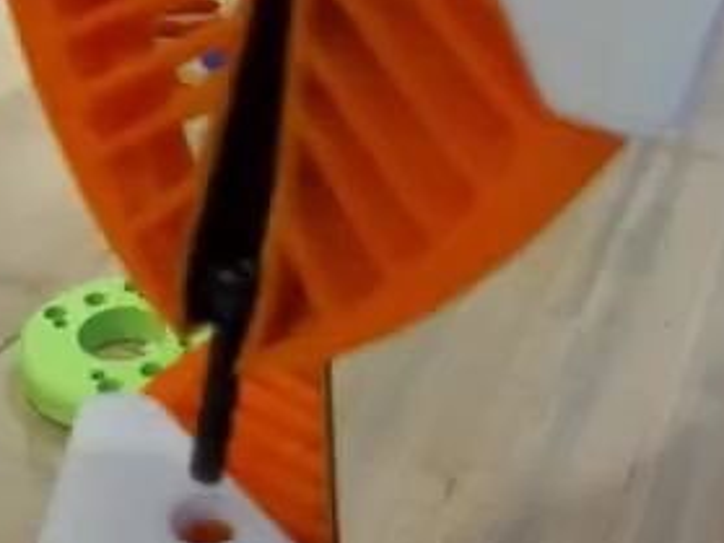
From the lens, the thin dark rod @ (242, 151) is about 0.131 m away.
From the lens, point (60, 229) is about 0.509 m away.
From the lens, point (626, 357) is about 0.451 m away.
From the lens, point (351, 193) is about 0.123 m away.
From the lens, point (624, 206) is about 0.566 m away.
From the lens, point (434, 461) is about 0.387 m away.
